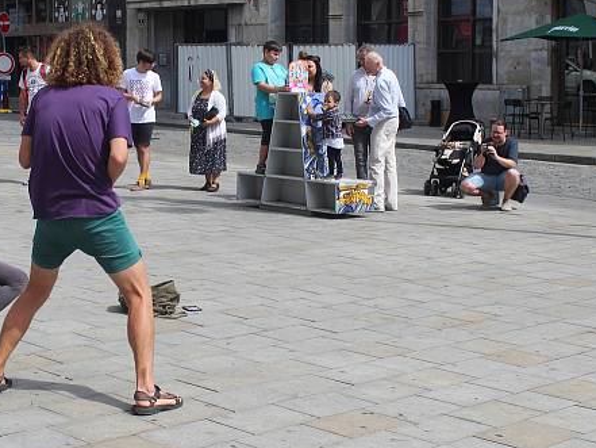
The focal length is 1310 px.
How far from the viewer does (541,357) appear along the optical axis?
7428mm

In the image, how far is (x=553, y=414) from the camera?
6.26 meters

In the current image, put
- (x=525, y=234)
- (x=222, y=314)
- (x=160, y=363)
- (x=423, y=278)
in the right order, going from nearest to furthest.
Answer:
(x=160, y=363) → (x=222, y=314) → (x=423, y=278) → (x=525, y=234)

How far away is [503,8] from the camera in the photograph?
28642 mm

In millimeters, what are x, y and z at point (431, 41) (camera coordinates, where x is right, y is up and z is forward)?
(3123, 4262, 30694)

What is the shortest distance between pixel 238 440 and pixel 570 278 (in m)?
5.00

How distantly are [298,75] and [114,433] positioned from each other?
979 centimetres

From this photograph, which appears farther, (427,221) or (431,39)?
(431,39)

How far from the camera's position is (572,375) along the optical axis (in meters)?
7.03

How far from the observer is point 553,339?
7925 millimetres

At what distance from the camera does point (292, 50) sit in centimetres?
3121

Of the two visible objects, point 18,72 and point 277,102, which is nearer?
point 277,102

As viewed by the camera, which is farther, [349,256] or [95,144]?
[349,256]

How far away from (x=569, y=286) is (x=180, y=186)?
7.78m

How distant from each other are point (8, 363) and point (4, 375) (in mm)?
327

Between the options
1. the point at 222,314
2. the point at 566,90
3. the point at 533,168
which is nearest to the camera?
the point at 222,314

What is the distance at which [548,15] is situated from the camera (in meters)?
27.9

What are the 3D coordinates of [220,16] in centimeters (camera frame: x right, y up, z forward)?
(-217, 583, 3678)

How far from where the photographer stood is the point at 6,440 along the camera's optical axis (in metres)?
5.67

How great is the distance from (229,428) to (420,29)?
25.5 metres

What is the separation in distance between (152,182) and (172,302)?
881 cm

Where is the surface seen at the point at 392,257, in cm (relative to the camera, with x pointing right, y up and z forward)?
(79, -28, 1100)

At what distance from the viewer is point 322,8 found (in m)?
33.9
